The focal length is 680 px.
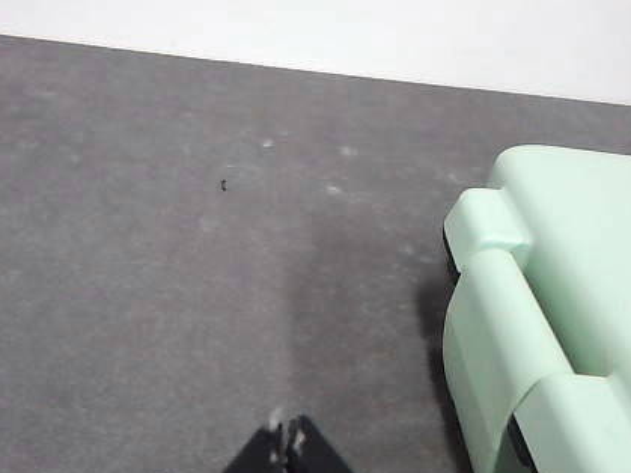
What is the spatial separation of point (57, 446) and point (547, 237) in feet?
0.673

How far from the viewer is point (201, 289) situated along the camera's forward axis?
350 millimetres

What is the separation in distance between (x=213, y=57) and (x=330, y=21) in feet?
0.394

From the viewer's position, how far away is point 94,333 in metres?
0.309

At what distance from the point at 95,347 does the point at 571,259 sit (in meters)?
0.202

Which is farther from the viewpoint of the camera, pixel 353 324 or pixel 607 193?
pixel 353 324

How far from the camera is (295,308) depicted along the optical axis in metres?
0.348

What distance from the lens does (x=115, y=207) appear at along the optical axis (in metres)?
0.410

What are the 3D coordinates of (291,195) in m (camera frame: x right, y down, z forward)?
(-0.016, -0.028, 0.457)

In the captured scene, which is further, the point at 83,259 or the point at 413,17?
the point at 413,17

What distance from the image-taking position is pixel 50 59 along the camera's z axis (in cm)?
62.6

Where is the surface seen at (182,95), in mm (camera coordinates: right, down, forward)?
(-114, -121, 592)

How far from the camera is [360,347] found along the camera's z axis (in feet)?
1.079

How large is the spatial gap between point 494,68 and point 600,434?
577mm

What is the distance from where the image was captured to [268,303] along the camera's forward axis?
34.9 cm

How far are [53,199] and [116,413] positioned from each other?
0.602 feet

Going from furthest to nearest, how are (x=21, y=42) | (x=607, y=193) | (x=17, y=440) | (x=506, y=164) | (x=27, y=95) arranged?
1. (x=21, y=42)
2. (x=27, y=95)
3. (x=506, y=164)
4. (x=607, y=193)
5. (x=17, y=440)

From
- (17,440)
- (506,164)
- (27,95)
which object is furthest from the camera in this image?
(27,95)

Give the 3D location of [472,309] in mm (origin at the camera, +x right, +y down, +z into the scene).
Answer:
(61, 29, 267)

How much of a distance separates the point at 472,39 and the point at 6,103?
1.427 feet

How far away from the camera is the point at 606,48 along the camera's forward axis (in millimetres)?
707

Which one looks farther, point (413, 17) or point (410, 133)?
point (413, 17)

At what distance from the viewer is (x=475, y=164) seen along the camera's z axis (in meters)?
0.544
